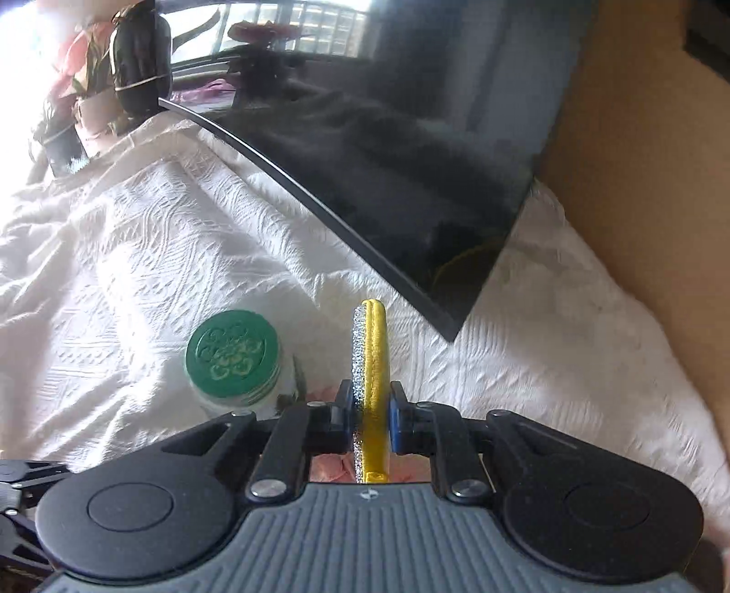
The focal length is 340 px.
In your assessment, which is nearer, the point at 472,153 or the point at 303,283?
the point at 472,153

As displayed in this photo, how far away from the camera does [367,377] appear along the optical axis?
11.9 centimetres

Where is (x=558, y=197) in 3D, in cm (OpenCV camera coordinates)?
(14.8, -8.8, 22.9)

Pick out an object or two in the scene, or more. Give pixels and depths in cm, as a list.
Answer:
- jar [233, 356]: 19.7 cm
- pouch [370, 365]: 12.1 cm

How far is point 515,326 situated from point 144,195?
40.3cm

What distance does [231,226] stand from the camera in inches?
11.80

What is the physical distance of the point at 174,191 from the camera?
1.028ft

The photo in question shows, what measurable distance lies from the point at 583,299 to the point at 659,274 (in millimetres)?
74

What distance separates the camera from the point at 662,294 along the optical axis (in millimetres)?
194

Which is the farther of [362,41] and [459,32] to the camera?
[362,41]

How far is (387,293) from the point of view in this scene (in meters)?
0.273

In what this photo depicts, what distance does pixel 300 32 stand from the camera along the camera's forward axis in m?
0.177

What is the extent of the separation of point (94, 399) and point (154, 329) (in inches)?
4.12

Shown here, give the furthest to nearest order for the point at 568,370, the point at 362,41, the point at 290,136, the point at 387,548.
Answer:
the point at 290,136, the point at 568,370, the point at 362,41, the point at 387,548

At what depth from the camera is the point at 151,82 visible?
49.1 centimetres

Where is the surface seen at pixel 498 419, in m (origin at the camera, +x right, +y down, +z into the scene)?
(0.034, 0.030, 0.084)

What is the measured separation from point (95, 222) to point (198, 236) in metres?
0.205

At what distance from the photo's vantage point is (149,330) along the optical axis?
0.256 metres
